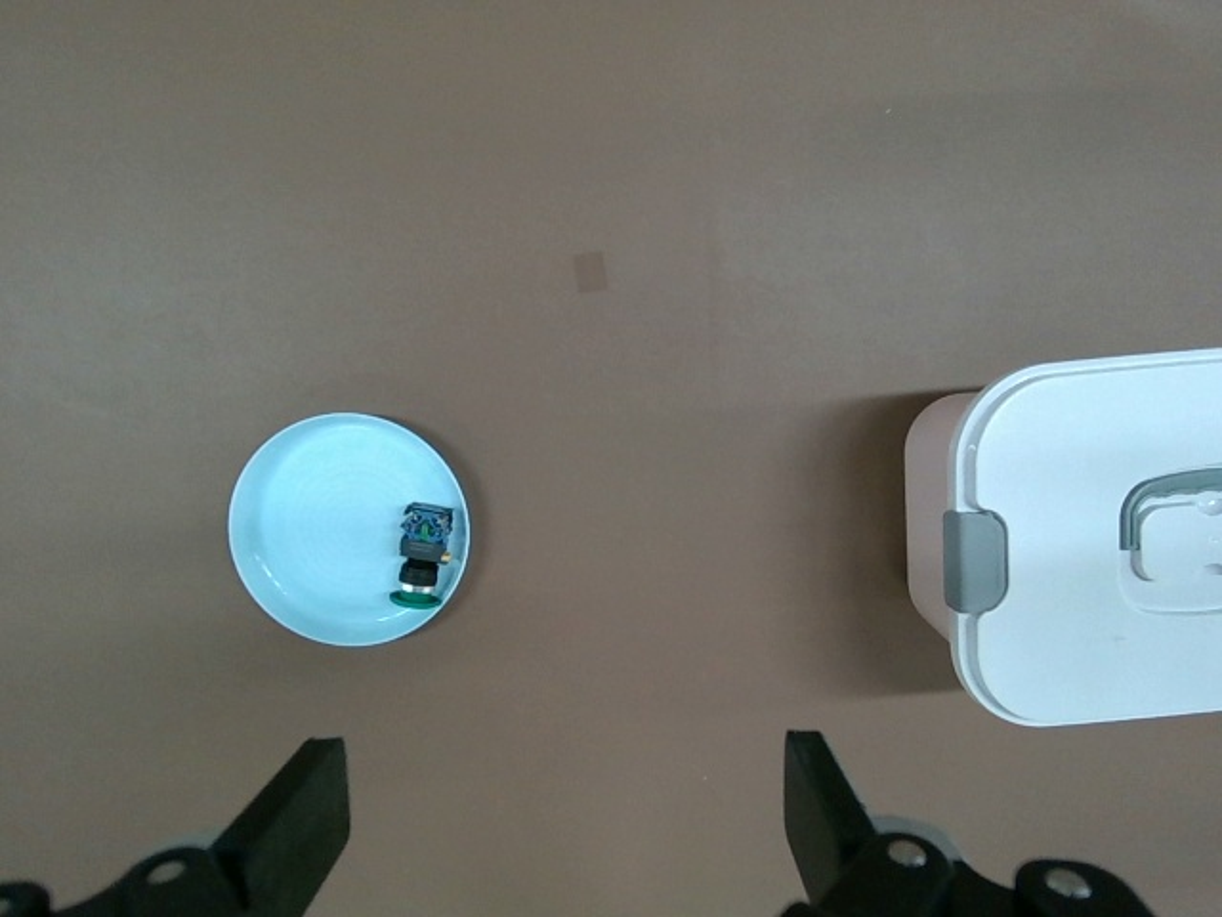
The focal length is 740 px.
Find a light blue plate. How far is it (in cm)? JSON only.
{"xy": [325, 491], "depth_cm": 58.4}
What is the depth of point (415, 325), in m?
0.576
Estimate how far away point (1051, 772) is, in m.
0.645
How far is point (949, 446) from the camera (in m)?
0.466
